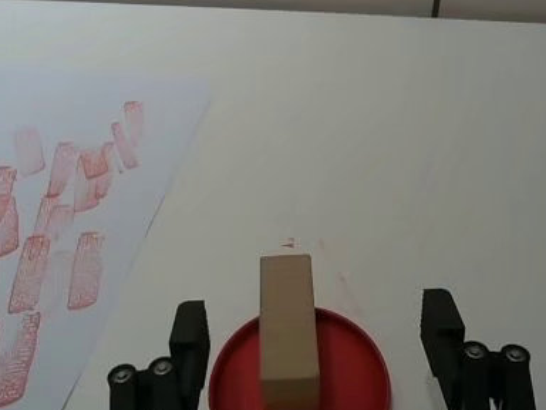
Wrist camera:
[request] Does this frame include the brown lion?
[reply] no
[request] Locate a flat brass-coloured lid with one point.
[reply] I can't spot any flat brass-coloured lid.
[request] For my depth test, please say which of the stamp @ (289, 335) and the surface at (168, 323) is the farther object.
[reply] the surface at (168, 323)
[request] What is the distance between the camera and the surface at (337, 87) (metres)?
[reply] 0.326m
